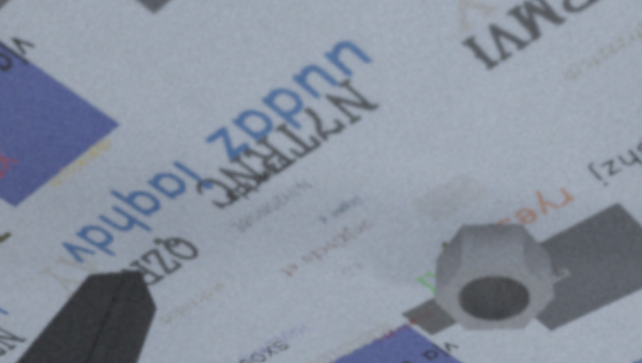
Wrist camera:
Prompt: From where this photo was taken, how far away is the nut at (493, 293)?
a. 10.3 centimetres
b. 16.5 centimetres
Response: a

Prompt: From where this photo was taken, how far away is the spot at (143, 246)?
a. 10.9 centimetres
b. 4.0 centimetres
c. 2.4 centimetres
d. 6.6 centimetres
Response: a

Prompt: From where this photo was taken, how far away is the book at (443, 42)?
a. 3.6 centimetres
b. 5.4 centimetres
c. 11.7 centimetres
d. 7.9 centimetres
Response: d

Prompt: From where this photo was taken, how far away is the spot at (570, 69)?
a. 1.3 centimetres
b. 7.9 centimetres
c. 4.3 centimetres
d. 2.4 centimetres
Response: b

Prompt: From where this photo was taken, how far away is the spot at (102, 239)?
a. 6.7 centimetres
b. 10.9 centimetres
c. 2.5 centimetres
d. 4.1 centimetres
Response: b

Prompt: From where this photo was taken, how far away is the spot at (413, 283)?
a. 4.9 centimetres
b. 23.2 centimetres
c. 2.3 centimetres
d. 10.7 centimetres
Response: d

